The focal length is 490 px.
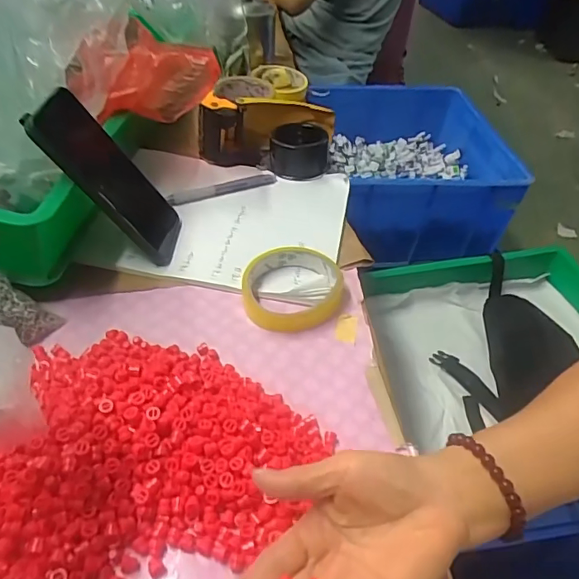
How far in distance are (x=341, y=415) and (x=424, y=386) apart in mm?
447

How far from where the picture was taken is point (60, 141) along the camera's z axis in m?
0.422

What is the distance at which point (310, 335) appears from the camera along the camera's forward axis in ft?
1.417

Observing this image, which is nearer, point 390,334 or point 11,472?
point 11,472

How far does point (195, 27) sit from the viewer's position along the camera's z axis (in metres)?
0.774

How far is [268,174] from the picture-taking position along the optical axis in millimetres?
615

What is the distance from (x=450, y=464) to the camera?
28.2 centimetres

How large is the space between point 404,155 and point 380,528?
3.725 feet

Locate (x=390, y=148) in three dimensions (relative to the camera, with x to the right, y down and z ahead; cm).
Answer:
(27.1, -37.7, 130.5)

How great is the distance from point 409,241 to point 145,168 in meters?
0.590

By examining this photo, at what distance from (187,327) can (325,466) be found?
0.209m

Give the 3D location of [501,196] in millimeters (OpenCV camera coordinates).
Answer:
(429, -188, 987)

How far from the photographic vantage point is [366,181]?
89.9cm

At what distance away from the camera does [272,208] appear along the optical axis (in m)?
0.590

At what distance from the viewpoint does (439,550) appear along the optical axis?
0.256 metres

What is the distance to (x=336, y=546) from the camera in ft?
0.891

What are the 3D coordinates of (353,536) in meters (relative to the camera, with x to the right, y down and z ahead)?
(0.036, 0.138, 0.273)

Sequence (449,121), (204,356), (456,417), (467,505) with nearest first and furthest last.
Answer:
(467,505), (204,356), (456,417), (449,121)

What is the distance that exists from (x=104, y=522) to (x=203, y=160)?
0.471 meters

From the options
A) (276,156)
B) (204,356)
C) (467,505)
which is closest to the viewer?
(467,505)

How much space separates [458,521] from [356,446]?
105 millimetres

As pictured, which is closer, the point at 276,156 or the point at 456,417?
the point at 276,156

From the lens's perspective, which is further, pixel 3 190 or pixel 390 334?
pixel 390 334
